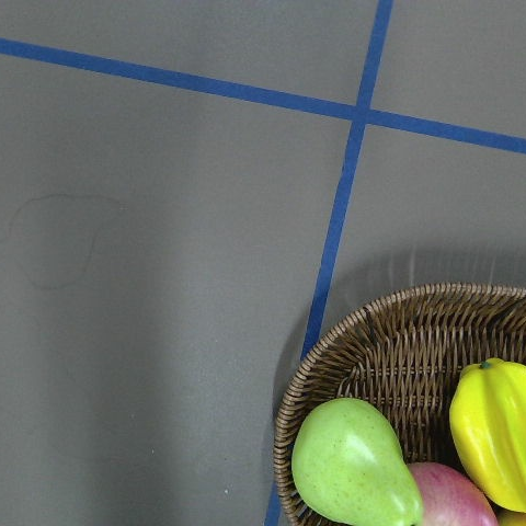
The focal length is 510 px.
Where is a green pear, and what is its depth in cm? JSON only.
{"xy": [354, 466], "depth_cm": 30.5}
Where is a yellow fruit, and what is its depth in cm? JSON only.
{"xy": [511, 437], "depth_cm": 31.5}
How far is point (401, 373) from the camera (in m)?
0.367
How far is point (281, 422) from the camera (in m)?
0.342
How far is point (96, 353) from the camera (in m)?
0.376
